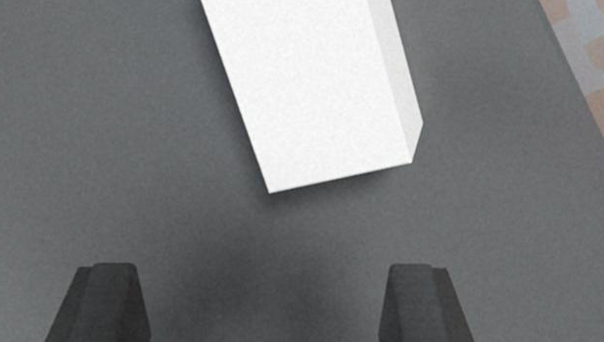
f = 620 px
Straight-line distance, the surface at (189, 217) to the box at (311, 61)?
Answer: 10 centimetres.
Straight-line distance, the surface at (217, 97) to the surface at (532, 95)?
Answer: 11 centimetres.
Straight-line distance, the surface at (313, 78) to the surface at (79, 339)?
Answer: 10 centimetres.
Straight-line distance, the surface at (336, 330) to the surface at (364, 105)?
Answer: 11 centimetres.
what depth is the box at (311, 61) at
Answer: 17 centimetres.
